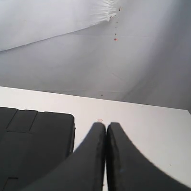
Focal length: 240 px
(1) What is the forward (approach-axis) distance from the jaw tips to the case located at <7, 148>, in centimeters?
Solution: 21.1 centimeters more.
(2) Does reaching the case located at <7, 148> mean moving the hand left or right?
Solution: Should be left.
